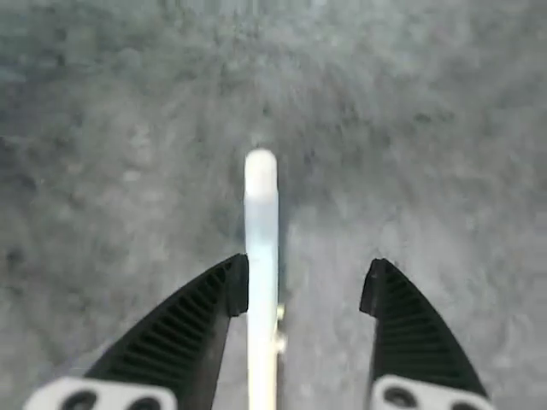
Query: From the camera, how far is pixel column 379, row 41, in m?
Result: Roughly 0.127 meters.
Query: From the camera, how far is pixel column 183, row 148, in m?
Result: Roughly 0.140 meters.
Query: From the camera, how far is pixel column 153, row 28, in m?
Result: Roughly 0.127 meters.
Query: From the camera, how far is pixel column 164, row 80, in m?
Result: Roughly 0.132 meters.
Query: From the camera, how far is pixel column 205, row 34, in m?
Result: Roughly 0.127 meters.
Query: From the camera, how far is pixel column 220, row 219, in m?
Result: Roughly 0.148 meters.
